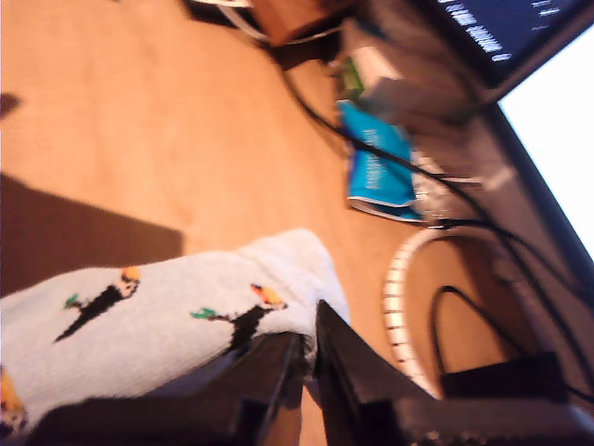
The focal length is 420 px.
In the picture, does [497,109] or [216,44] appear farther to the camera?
[216,44]

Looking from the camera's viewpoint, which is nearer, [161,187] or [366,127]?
[161,187]

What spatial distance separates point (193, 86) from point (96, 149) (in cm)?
10.7

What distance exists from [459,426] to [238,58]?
1.307 ft

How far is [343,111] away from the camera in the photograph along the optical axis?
405 mm

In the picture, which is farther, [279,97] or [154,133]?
[279,97]

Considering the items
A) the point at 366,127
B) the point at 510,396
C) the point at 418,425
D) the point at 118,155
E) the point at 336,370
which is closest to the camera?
the point at 418,425

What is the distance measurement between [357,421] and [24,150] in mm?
261

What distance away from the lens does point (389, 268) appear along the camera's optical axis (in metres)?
0.350

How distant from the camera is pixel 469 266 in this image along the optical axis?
0.404 m

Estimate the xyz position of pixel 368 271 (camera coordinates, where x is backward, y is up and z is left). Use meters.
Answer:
(-0.336, -0.037, -0.053)

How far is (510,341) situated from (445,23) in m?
0.274

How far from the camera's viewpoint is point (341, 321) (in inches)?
4.46

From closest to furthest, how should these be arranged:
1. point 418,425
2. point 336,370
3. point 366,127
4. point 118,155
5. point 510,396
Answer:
point 418,425, point 336,370, point 118,155, point 510,396, point 366,127

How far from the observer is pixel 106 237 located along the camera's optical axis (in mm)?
248

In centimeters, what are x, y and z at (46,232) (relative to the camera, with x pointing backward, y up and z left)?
(-23.3, -0.4, 14.1)

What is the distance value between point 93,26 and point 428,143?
325 millimetres

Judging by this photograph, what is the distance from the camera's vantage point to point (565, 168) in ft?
0.937

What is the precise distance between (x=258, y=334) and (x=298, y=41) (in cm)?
37.6

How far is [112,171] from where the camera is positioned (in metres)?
0.272

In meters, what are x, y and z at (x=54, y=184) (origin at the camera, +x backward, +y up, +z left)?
(-0.249, 0.024, 0.147)

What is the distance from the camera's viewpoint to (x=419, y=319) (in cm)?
33.6

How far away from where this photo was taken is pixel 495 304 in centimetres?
39.2
